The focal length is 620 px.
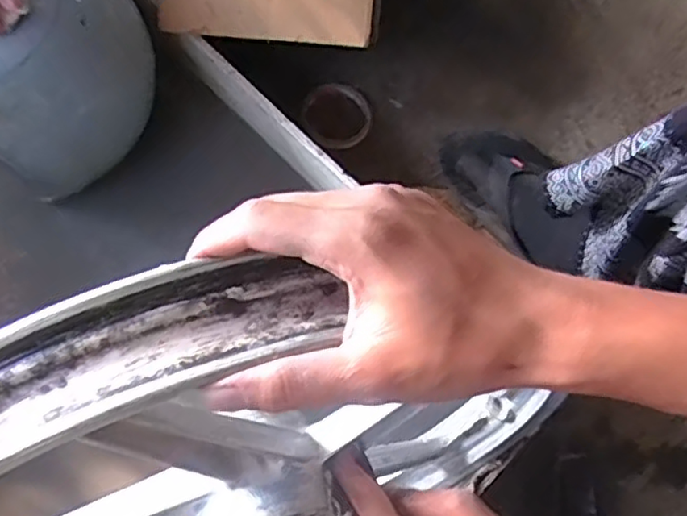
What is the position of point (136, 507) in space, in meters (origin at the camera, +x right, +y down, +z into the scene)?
(-0.125, 0.151, 0.378)

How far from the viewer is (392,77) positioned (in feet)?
2.536

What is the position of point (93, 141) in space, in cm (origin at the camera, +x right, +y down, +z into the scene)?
(-25.5, -11.9, 63.9)

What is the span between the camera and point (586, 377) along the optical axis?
22.3 centimetres

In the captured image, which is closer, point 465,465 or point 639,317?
point 639,317

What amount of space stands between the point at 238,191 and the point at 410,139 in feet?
0.710

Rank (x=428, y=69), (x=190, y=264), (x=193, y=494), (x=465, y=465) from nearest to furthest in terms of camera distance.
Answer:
(x=190, y=264) → (x=193, y=494) → (x=465, y=465) → (x=428, y=69)

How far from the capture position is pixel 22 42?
0.537 metres

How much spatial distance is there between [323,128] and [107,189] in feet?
0.886

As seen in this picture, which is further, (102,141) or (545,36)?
(545,36)

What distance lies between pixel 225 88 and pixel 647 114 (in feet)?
1.678

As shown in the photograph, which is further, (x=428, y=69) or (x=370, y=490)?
(x=428, y=69)

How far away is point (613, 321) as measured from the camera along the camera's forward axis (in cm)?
22.3

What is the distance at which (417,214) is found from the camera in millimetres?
232

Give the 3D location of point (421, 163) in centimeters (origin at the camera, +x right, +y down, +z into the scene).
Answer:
(9.3, -11.4, 75.0)

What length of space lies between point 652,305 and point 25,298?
673mm

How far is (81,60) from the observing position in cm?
57.8

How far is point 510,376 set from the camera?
0.749 feet

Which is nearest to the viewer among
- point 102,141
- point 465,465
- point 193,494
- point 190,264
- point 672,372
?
point 672,372

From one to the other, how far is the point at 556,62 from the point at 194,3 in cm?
44.0

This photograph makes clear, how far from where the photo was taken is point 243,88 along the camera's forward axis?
661 millimetres

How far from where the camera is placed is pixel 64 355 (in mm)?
241

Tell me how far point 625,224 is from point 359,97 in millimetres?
421
